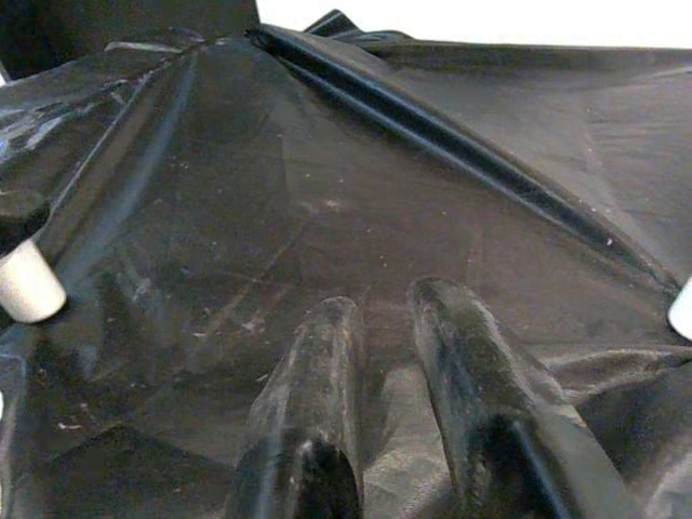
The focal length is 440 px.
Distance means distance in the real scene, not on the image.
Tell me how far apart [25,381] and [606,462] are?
0.825ft

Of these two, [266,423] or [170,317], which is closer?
[266,423]

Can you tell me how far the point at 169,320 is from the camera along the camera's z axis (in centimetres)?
24.9

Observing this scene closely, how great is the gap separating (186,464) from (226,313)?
8.7 cm

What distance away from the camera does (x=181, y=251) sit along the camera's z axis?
28.3 cm

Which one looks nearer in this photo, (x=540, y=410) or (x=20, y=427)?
(x=540, y=410)

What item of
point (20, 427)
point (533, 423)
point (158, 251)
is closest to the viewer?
point (533, 423)

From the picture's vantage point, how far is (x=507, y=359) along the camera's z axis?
0.07 m

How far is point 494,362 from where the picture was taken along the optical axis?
2.52 inches

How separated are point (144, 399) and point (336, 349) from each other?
0.18 metres

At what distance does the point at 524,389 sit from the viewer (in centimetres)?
6.0

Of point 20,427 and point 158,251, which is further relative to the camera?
point 158,251

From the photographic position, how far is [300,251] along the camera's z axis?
0.934ft

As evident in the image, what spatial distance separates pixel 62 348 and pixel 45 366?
11 millimetres

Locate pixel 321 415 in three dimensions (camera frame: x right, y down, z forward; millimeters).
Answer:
(-3, 22, 61)

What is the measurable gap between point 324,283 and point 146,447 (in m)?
0.12

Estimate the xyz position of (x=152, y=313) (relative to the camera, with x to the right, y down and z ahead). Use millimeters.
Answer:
(-111, 34, 252)

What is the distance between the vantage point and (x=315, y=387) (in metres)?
0.07

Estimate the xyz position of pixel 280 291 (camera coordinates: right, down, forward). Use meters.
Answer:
(-0.039, 0.022, 0.262)

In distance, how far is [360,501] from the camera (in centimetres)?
6.5

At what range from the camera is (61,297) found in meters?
0.25

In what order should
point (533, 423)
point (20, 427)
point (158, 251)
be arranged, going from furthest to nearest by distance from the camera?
1. point (158, 251)
2. point (20, 427)
3. point (533, 423)

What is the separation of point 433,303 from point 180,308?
8.19 inches
